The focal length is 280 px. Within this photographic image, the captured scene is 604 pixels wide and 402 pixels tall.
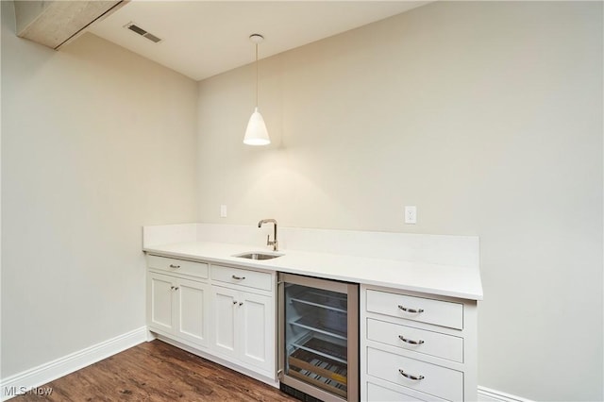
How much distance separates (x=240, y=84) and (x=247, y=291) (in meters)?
2.00

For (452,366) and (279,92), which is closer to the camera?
(452,366)

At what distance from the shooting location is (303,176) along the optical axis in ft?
7.86

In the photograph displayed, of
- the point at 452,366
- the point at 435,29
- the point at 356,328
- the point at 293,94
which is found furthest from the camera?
the point at 293,94

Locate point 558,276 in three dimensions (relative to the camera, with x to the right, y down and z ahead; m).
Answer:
(1.43, 0.42, 1.54)

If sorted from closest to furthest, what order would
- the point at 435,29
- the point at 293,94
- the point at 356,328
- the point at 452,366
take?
the point at 452,366 < the point at 356,328 < the point at 435,29 < the point at 293,94

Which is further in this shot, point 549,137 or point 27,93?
point 27,93

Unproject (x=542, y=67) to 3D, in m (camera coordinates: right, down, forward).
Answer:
(1.37, -0.76, 1.57)

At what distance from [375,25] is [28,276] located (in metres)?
3.02

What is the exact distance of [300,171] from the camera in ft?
7.91

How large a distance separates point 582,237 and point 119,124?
333 cm

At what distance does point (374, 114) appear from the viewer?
207 cm

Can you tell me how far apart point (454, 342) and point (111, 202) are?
2617 millimetres

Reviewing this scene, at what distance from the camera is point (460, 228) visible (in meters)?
1.79

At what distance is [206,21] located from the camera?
2.06 metres

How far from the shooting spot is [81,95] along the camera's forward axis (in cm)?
214

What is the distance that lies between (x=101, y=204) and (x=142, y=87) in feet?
3.74

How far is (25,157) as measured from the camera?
186cm

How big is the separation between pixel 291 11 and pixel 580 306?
99.5 inches

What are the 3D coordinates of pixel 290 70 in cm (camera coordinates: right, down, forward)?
(-11, -117, 246)

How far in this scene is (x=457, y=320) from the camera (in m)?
1.29

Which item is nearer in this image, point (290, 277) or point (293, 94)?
point (290, 277)

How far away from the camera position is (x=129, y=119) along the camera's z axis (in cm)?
246
